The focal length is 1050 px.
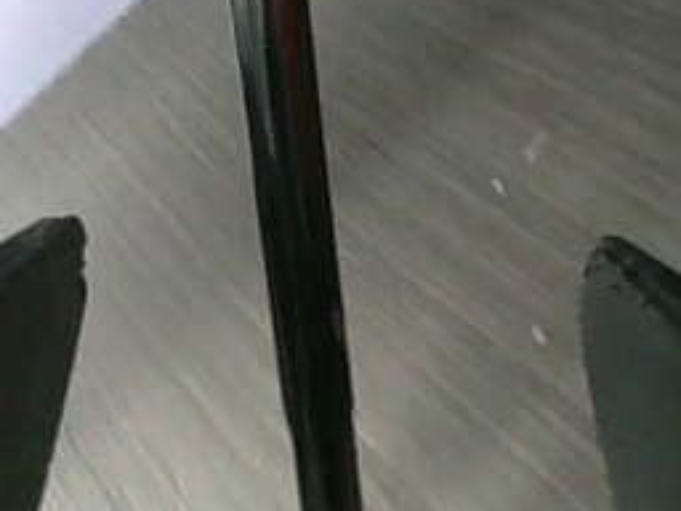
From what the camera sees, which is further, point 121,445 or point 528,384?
point 121,445

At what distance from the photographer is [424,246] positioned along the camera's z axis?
1.077 ft

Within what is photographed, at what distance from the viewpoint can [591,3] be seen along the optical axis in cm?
35.0

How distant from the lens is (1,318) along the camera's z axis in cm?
12.0

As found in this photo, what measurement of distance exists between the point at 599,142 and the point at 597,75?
0.03 m

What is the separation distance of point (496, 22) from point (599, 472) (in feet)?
0.56

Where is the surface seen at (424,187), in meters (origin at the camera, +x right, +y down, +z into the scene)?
(0.027, -0.023, 0.341)

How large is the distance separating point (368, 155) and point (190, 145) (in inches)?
3.34

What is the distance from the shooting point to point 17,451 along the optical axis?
0.419 ft

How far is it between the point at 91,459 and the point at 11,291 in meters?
0.24

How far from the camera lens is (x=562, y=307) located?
0.965 ft

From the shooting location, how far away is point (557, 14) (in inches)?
13.97

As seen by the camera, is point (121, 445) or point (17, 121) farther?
point (17, 121)

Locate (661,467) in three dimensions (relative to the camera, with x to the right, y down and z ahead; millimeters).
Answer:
(35, 22, 115)

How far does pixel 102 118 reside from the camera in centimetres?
45.0

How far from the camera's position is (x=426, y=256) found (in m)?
0.33
